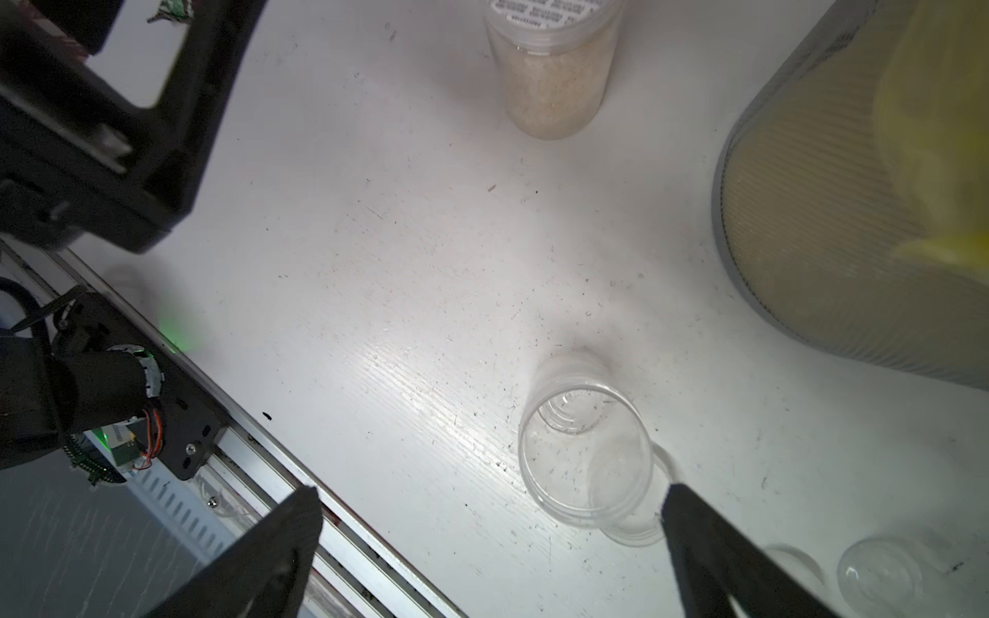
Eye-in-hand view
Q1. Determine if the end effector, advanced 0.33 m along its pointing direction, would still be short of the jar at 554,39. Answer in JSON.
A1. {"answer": false}

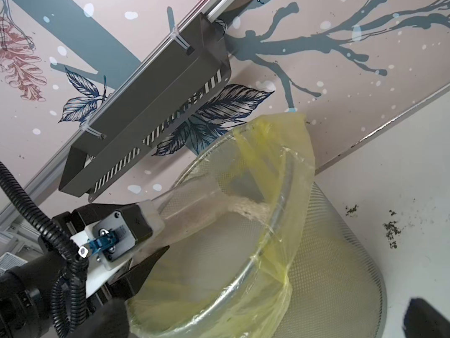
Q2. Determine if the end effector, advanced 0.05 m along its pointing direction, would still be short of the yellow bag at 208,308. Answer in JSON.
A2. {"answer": true}

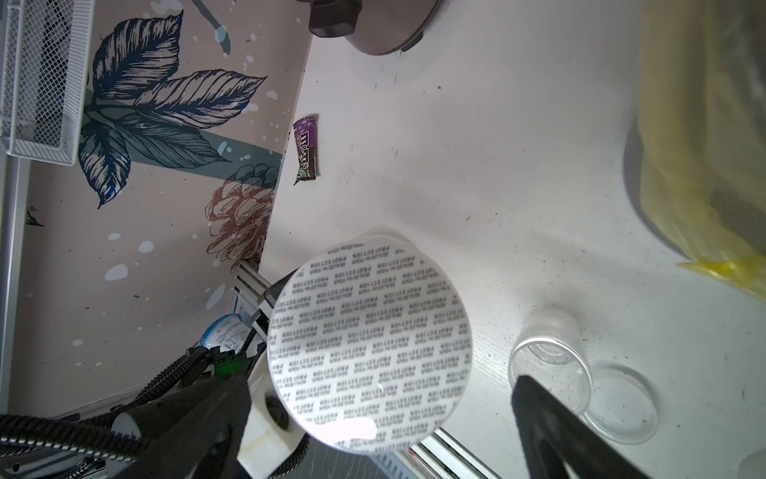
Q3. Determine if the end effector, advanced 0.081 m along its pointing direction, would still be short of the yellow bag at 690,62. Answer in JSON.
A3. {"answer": false}

